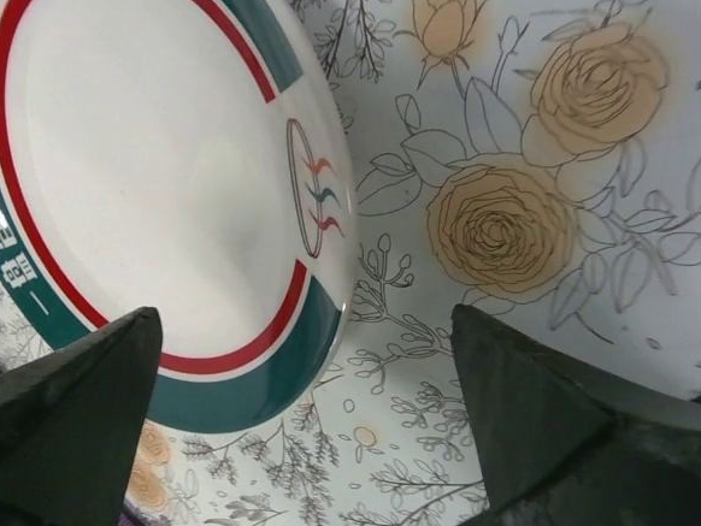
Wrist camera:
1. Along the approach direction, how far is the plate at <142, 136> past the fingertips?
I'd say 7.7 cm.
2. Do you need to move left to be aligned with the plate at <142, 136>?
Yep
